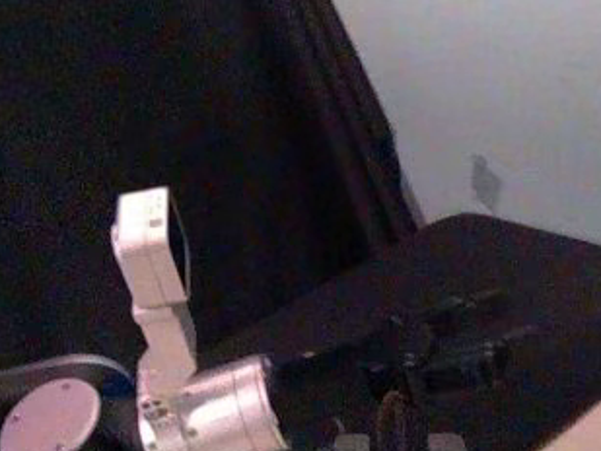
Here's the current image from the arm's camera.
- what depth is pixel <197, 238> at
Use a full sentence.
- The depth of pixel <197, 238> is 98.5 centimeters.
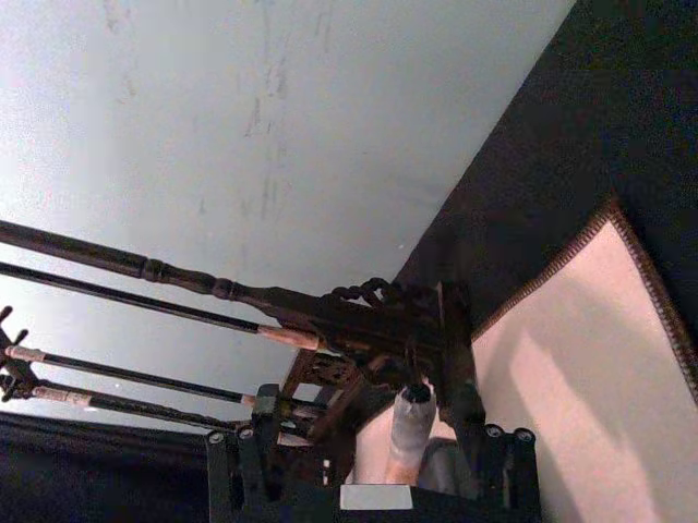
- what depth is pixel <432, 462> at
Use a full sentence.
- The depth of pixel <432, 462> is 19.1 centimeters.
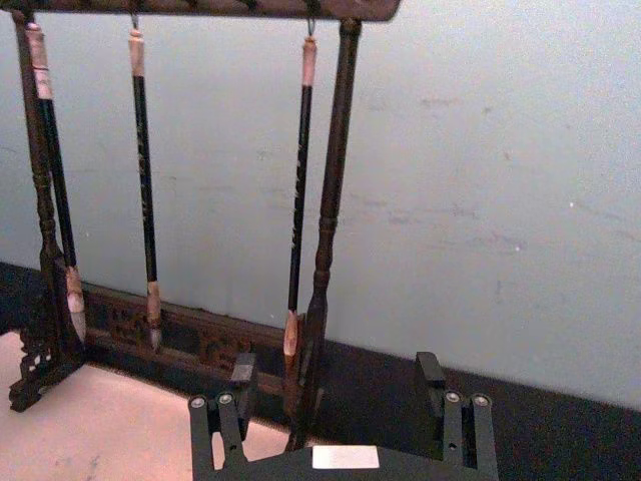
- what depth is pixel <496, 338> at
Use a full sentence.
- The depth of pixel <496, 338> is 43.3 centimeters.
